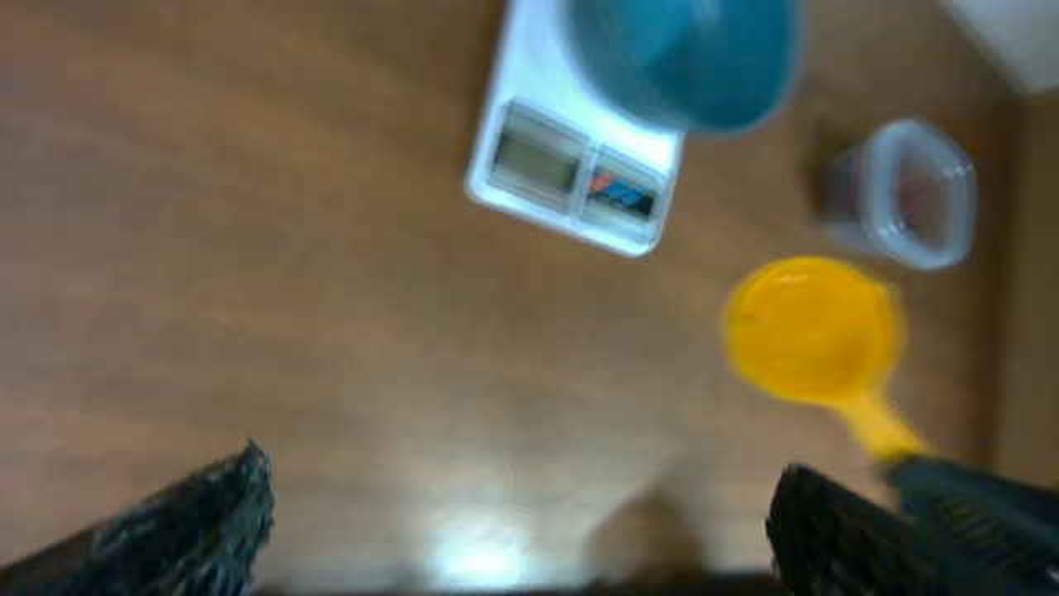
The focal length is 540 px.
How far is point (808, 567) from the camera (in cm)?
8.7
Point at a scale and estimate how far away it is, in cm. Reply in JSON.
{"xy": [575, 166], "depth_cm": 36.7}
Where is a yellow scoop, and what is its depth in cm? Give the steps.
Location: (814, 322)
Endpoints: (813, 403), (883, 285)
Span in the image = √((883 - 813)² + (403 - 285)²) = 137 px
Physical span ≈ 5.8 cm
Depth = focal length × physical span / span in the image = 540 × 5.8 / 137 = 22.9 cm
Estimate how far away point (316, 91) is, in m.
0.300
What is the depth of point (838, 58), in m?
0.566
